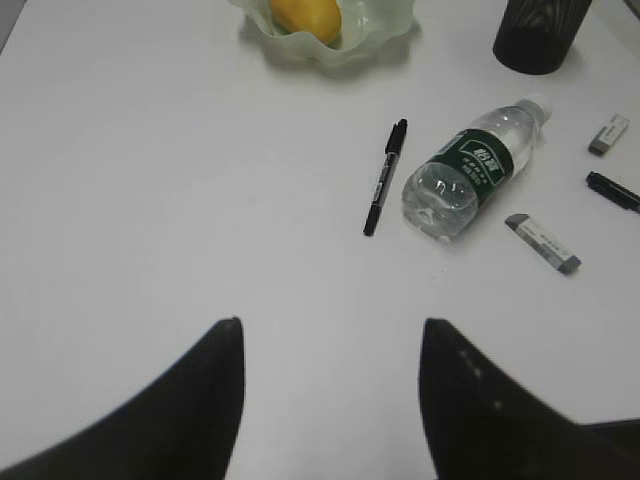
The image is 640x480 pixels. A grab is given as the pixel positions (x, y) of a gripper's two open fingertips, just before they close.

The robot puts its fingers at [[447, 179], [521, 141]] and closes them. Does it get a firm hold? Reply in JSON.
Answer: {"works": false, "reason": "too_narrow"}

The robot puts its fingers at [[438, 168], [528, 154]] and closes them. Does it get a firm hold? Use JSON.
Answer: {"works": false, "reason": "too_narrow"}

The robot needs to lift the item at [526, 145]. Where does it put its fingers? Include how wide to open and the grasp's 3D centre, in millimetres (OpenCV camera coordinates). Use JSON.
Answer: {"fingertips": [[456, 130], [529, 178]], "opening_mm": 77, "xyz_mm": [149, -60, 430]}

